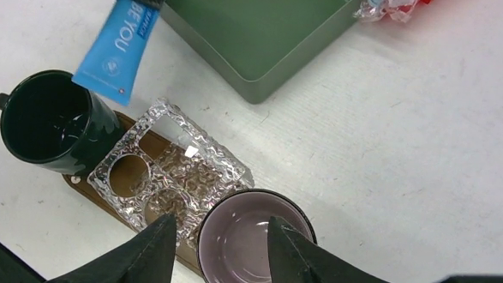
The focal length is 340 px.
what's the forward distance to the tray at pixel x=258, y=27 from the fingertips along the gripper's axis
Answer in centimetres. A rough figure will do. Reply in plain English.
For the fingertips to be even with the tray at pixel x=258, y=27, the arm must advance 33 cm.

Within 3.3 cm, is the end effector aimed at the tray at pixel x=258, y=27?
no

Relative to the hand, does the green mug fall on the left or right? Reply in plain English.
In the photo, the green mug is found to the left of the gripper.

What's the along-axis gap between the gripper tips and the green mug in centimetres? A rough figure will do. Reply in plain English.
Along where the gripper points, the separation between its tips and the green mug is 20 cm.

